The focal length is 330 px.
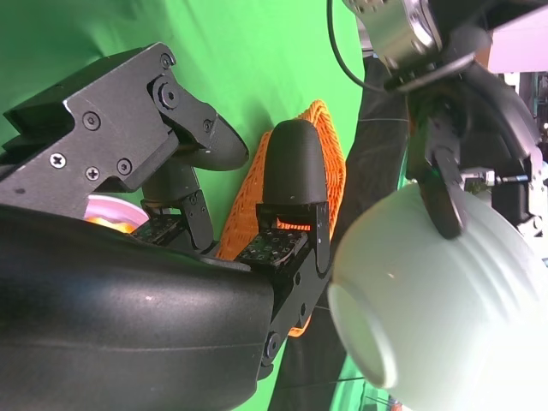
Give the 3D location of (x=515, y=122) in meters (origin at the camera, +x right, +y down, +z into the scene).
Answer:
(0.156, -0.054, 0.217)

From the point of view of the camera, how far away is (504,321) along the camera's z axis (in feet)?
0.639

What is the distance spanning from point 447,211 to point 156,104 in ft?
0.624

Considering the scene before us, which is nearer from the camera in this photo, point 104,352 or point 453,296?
point 104,352

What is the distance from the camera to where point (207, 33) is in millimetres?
360

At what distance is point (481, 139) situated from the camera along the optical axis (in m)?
0.234

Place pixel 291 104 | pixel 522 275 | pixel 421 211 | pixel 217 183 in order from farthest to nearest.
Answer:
1. pixel 291 104
2. pixel 217 183
3. pixel 421 211
4. pixel 522 275

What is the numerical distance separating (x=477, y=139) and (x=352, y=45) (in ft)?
2.100

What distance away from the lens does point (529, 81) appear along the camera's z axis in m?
4.610

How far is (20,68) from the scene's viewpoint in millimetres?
211

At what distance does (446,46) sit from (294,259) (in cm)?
19.1

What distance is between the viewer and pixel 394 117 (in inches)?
45.03

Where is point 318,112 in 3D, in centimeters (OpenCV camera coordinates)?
(5.3, -12.0, 43.3)

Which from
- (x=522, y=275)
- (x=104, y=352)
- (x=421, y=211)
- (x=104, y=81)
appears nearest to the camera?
(x=104, y=352)

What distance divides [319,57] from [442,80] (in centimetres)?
44.3

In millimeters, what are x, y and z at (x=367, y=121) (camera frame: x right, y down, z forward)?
(317, -295, 1173)

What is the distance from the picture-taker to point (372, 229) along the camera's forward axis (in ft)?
0.825

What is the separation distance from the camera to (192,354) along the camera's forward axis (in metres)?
0.062

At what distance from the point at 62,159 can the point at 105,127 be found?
1.3cm

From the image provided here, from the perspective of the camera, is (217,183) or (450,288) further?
(217,183)

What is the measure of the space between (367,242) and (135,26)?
0.865 ft

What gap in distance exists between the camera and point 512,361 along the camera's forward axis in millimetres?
197
